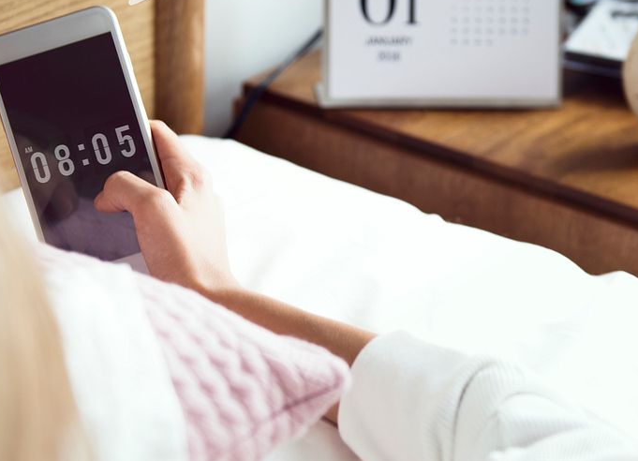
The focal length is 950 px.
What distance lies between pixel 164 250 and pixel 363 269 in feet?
0.63

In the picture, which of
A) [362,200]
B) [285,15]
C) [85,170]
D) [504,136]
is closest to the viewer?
[85,170]

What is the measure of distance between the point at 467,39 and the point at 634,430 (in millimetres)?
611

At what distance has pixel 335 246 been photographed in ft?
2.50

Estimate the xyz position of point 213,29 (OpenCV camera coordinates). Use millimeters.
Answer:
(-125, -237, 1116)

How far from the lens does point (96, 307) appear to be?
0.35m

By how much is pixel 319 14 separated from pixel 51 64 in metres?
0.70

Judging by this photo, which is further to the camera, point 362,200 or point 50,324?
point 362,200

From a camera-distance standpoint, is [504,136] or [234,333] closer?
[234,333]

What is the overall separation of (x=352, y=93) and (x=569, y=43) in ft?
0.97

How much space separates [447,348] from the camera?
1.65 feet

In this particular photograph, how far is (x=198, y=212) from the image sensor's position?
0.62m

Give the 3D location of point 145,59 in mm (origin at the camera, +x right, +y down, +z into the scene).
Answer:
(-176, -174, 958)

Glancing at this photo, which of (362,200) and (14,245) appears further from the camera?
(362,200)

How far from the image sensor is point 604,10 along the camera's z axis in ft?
4.01

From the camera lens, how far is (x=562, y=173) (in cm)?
92

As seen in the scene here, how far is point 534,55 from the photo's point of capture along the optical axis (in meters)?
1.05

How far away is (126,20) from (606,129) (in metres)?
0.51

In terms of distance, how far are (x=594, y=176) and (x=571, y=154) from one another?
5 centimetres

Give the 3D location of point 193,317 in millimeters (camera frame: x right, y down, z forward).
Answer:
(-53, 36, 397)

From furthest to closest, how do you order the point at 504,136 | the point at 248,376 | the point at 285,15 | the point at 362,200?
the point at 285,15, the point at 504,136, the point at 362,200, the point at 248,376

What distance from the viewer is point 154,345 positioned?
36 centimetres

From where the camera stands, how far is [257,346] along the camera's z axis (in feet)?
1.31
